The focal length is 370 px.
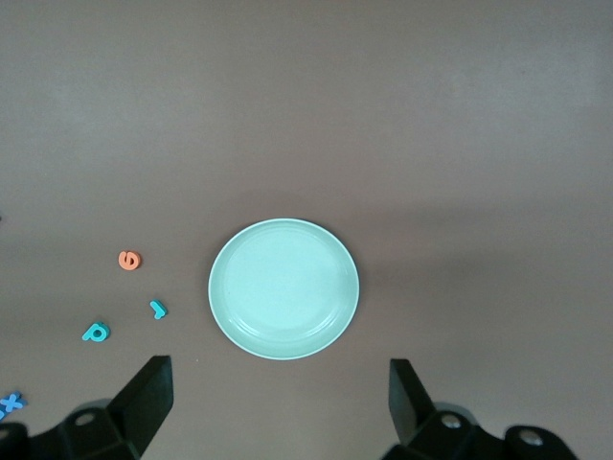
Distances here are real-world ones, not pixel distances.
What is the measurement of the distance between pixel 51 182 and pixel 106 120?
10.8cm

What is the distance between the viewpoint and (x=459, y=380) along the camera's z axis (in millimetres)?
560

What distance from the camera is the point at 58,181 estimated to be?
46.4 cm

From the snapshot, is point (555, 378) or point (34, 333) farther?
point (555, 378)

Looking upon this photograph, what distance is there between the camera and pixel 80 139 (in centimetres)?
45.5

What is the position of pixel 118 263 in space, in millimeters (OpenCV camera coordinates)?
(-254, 42, 492)

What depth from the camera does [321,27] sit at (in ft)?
1.45

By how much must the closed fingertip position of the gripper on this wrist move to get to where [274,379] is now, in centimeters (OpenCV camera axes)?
(-4.0, 15.7, 37.8)

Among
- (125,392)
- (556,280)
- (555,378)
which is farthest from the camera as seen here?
(555,378)

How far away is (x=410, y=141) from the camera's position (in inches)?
18.83

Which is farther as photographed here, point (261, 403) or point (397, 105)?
point (261, 403)

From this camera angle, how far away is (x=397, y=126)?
0.47m

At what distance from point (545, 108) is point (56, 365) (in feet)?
2.47

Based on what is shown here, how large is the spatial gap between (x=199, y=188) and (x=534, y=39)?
463 mm

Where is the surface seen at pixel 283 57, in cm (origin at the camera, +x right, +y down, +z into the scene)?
(-3.0, -21.2, 44.8)

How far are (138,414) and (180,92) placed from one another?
1.360ft

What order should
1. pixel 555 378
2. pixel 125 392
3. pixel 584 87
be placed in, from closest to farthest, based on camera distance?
pixel 125 392
pixel 584 87
pixel 555 378

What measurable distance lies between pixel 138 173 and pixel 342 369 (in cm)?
39.1

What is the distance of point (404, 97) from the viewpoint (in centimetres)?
46.6

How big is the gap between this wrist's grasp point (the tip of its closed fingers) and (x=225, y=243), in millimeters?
321

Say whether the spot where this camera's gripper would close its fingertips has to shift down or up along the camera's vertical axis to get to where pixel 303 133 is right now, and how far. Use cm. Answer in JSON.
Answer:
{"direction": "up", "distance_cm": 18.3}

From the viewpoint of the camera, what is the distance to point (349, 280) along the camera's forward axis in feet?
1.64

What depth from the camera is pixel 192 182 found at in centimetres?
47.5

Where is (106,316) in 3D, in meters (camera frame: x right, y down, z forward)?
(-0.279, 0.118, 0.507)

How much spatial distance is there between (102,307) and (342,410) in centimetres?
37.8

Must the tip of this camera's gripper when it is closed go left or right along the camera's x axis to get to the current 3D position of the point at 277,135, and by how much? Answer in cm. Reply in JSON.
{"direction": "left", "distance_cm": 2.9}

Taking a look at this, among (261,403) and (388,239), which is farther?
(261,403)
